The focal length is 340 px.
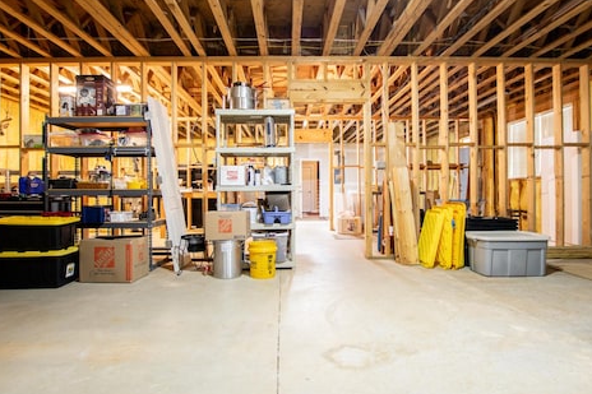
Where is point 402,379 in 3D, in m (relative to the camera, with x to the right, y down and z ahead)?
(0.57, 0.98, 1.82)

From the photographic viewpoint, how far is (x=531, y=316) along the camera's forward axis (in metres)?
2.72

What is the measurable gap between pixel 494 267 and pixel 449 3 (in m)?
3.41

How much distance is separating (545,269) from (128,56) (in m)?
6.74

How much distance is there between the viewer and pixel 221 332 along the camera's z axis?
244 centimetres

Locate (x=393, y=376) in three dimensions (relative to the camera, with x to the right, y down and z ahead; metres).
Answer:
(0.53, 0.98, 1.85)

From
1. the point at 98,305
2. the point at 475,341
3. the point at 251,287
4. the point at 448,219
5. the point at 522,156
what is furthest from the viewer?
the point at 522,156

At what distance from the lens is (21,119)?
5.23 m

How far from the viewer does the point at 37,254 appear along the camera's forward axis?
3.57 meters

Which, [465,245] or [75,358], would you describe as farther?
[465,245]

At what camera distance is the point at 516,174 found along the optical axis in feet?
27.7

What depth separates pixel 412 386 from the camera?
5.74 ft

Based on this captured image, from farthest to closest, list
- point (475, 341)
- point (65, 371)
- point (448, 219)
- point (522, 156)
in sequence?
point (522, 156) > point (448, 219) > point (475, 341) > point (65, 371)

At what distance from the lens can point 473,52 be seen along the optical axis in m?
5.49

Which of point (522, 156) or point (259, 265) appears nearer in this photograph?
point (259, 265)

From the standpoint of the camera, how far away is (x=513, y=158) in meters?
8.49

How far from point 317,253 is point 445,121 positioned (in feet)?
9.90

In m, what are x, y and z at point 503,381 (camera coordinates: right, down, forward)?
(1.10, 0.98, 1.80)

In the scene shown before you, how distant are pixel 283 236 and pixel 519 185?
253 inches

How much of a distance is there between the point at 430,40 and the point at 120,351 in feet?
17.3

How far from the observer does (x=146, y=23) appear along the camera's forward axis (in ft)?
17.4

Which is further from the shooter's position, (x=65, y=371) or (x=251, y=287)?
(x=251, y=287)

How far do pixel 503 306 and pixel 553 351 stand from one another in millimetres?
864
